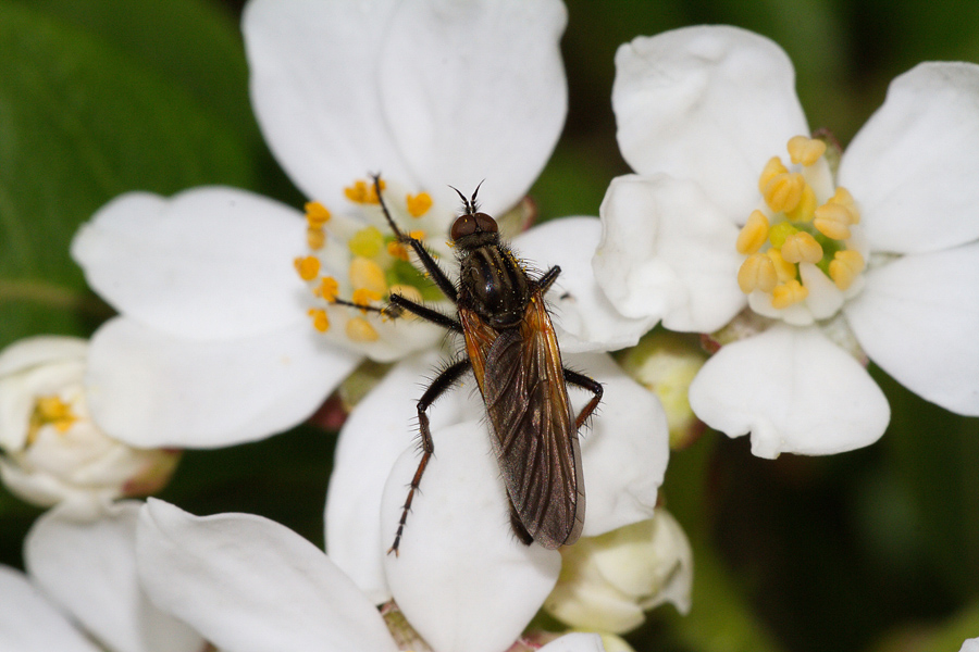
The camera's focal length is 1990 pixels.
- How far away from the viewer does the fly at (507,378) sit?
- 8.3 centimetres
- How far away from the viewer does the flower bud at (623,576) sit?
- 8.1 centimetres
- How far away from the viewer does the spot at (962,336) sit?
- 8.1 centimetres
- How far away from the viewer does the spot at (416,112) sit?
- 8.8 centimetres
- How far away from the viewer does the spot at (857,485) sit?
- 10.9 centimetres
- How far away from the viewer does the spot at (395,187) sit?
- 8.9 centimetres
